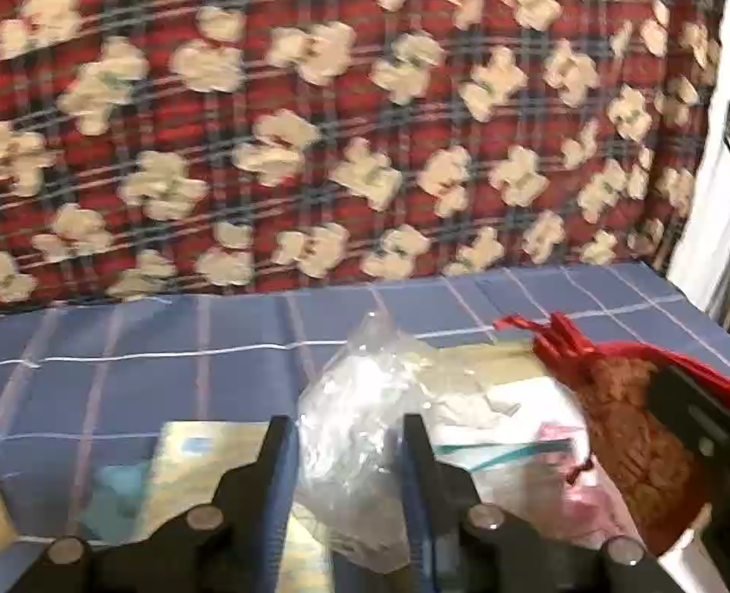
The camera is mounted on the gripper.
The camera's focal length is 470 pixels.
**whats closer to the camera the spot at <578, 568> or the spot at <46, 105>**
The spot at <578, 568>

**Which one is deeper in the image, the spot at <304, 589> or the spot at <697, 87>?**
The spot at <697, 87>

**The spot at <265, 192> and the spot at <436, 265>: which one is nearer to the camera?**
The spot at <265, 192>

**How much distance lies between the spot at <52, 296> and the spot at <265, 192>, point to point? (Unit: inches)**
9.8 inches

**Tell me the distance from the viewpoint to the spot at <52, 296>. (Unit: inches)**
15.7 inches

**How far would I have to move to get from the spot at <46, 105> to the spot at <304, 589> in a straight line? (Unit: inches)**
15.6 inches

